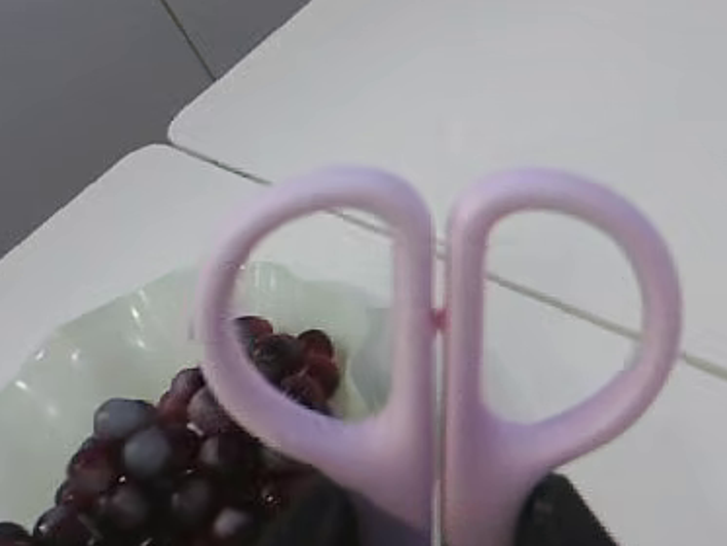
[request] Say which is more distant from the camera: the surface at 248,496 or the pink scissors seen at 398,455.
[reply] the surface at 248,496
[request] how far away is the surface at 20,324 from the camera in this shot
Roughly is fine.
[reply] 63 cm
[request] At what distance from the camera does the surface at 531,412 appear? Roughly is fine.
[reply] 40 cm
